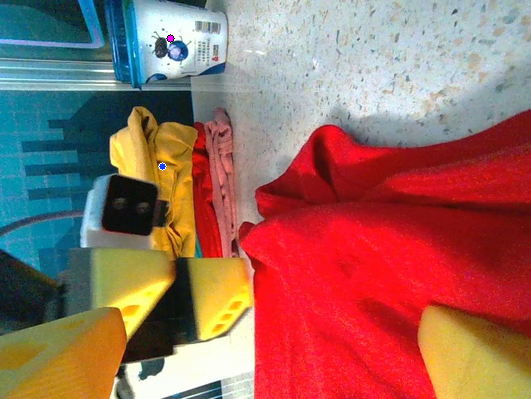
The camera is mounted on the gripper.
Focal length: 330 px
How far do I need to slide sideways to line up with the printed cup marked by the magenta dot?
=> Left by 96 millimetres.
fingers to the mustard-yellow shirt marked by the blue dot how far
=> 277 millimetres.
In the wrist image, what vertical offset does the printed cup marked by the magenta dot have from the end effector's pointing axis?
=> Up by 77 millimetres.
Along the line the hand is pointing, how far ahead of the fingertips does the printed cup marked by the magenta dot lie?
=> 281 millimetres.
